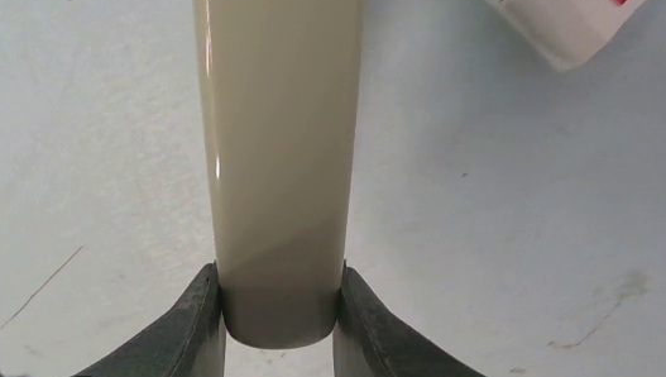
In this image, the depth of the spot at pixel 444,125 is roughly 19.2 cm.
The camera's distance to the spot at pixel 544,310 comes out to 20.6 cm.
Relative to the camera, the spot at pixel 139,265 sits at a depth of 21.7 cm.
Comparing the spot at pixel 286,8 with the spot at pixel 85,163, the nearer to the camera is the spot at pixel 286,8.
The actual distance between the spot at pixel 444,125 and the spot at pixel 544,310 is close to 7.9 cm.
